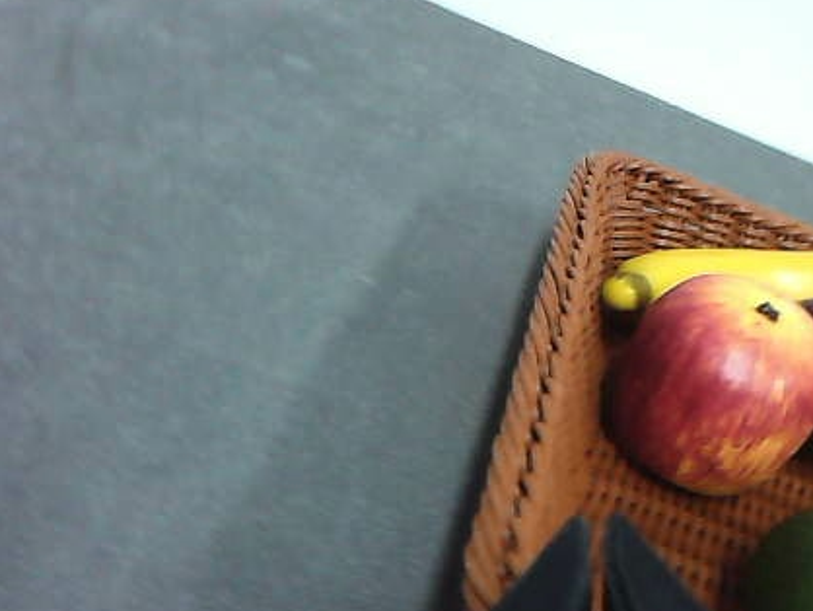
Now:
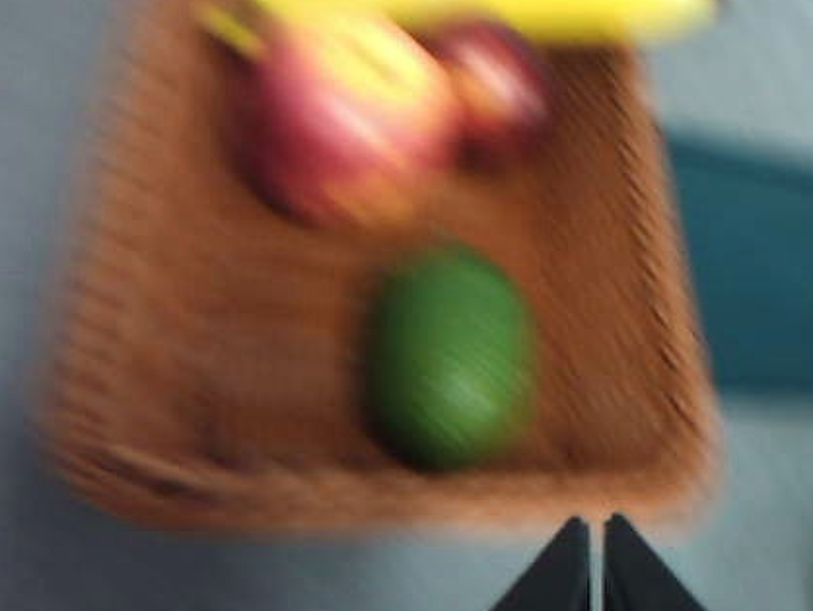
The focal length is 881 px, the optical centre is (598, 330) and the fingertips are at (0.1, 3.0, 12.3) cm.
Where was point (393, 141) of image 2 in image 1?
[774, 383]
